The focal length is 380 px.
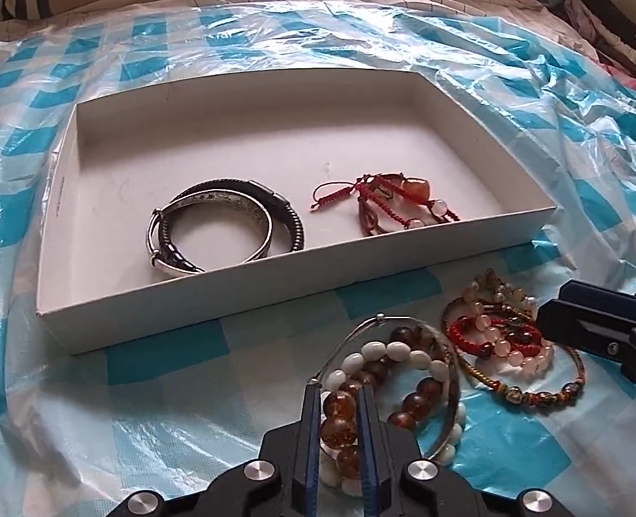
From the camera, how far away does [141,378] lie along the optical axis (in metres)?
0.141

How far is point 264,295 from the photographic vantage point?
0.164 meters

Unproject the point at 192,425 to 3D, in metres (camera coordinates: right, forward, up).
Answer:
(-0.049, 0.129, -0.063)

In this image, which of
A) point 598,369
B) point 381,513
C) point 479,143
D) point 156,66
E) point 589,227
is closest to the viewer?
point 381,513

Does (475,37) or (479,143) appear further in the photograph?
(475,37)

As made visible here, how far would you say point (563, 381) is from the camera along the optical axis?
0.504 ft

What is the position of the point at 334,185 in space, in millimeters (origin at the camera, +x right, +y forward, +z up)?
(10, 238, 46)

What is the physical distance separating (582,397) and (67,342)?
0.787ft

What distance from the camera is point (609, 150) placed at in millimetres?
348

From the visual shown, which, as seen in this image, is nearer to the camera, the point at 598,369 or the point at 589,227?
the point at 598,369

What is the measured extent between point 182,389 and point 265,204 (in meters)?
0.110

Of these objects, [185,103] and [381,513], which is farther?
[185,103]

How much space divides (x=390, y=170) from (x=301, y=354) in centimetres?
15.5

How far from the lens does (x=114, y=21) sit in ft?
1.705

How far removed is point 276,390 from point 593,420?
0.151 m

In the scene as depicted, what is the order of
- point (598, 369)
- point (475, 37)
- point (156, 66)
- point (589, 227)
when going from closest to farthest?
point (598, 369)
point (589, 227)
point (156, 66)
point (475, 37)

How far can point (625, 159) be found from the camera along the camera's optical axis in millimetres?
350

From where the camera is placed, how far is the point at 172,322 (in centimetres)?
15.3

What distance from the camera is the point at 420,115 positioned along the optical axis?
1.050 ft

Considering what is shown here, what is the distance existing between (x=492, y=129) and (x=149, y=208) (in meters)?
0.288

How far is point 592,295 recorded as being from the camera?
145mm

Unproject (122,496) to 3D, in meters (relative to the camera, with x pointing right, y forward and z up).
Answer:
(-0.065, 0.093, -0.075)

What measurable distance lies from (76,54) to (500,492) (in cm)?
66.7
